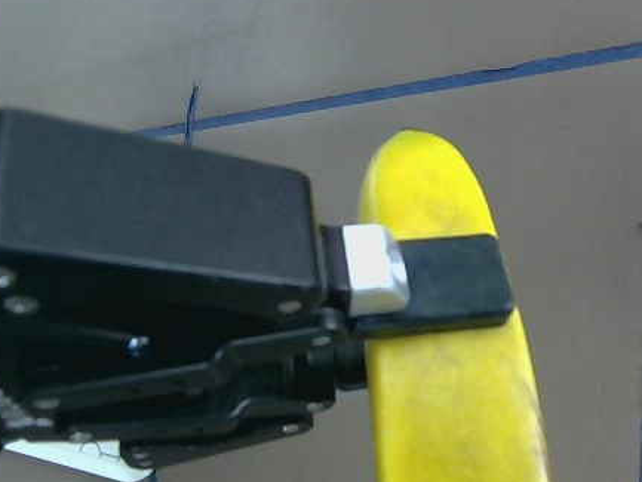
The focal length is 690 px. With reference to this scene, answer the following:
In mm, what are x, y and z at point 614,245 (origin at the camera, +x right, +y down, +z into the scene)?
(174, 2, 394)

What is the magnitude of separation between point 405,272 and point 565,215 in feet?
1.028

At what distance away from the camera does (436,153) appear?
0.512 feet

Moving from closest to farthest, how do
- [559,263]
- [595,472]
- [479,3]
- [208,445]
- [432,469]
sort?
[432,469] < [208,445] < [595,472] < [559,263] < [479,3]

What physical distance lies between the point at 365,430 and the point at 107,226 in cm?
39.6

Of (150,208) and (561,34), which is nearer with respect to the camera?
(150,208)

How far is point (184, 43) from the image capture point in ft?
2.166

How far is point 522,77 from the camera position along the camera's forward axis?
0.449 meters

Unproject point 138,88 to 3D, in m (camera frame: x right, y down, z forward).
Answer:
(-0.175, -0.147, 0.690)

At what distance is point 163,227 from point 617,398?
343 millimetres

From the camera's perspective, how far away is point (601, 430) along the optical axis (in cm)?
37.9

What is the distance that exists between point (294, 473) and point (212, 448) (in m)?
0.370

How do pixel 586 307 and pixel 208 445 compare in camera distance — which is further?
pixel 586 307

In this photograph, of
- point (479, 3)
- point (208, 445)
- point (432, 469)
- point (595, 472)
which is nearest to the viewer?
point (432, 469)

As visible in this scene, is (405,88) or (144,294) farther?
(405,88)

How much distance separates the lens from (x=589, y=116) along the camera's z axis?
1.367ft

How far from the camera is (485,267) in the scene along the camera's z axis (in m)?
0.133

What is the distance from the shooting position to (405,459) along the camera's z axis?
12.7 centimetres

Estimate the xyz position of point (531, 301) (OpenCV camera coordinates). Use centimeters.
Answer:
(13.1, 3.8, 41.8)

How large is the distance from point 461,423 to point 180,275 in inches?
2.33

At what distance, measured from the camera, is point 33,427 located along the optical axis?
132 mm

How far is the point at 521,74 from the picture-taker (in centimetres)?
45.0
